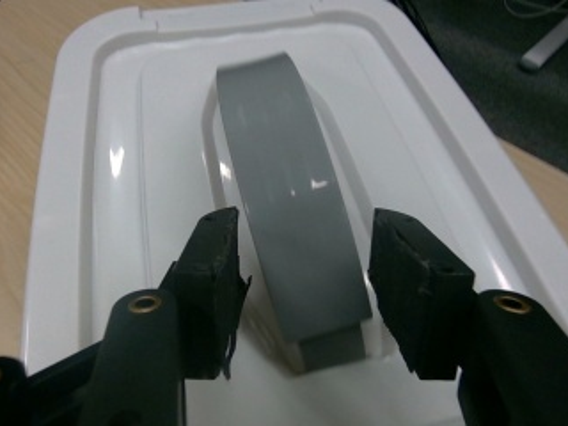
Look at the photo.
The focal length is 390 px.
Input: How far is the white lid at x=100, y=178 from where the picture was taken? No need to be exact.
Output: The white lid at x=100, y=178 is at a depth of 0.21m.
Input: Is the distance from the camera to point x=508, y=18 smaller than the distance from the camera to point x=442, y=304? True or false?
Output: False.
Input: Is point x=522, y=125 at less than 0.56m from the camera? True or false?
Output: False.
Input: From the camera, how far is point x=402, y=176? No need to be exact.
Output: The camera is separated from point x=402, y=176 by 0.22m.
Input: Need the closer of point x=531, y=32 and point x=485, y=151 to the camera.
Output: In the comparison between point x=531, y=32 and point x=485, y=151, the closer to the camera is point x=485, y=151.
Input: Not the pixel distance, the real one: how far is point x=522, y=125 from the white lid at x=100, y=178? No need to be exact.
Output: The vector from point x=522, y=125 to the white lid at x=100, y=178 has a length of 1.39m.
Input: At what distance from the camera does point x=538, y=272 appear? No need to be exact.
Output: The depth of point x=538, y=272 is 0.19m.
